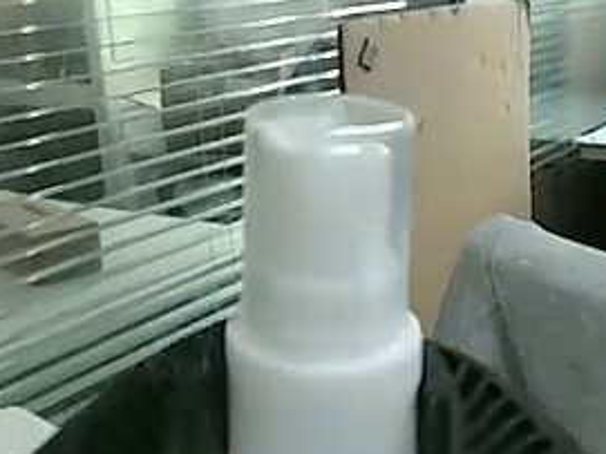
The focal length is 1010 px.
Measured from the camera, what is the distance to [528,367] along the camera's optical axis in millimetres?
529

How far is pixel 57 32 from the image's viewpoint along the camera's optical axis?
0.871 metres

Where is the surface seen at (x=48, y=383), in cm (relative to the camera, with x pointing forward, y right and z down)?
(94.1, -23.1, 14.2)

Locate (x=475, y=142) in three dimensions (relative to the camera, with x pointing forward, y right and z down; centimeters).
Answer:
(130.0, 22.5, -11.1)

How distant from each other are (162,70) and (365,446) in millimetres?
881

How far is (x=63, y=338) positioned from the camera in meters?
0.945

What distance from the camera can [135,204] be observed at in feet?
3.239

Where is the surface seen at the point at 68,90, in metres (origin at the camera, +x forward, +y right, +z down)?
(0.894, -0.204, -0.119)

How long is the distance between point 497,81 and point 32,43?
0.668 meters

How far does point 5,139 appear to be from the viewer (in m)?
0.855

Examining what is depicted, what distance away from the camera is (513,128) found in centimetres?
138.4

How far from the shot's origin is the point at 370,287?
4.84 inches

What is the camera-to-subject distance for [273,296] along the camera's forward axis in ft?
0.407

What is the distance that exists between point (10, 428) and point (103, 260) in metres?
0.202

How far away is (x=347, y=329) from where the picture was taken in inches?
4.86
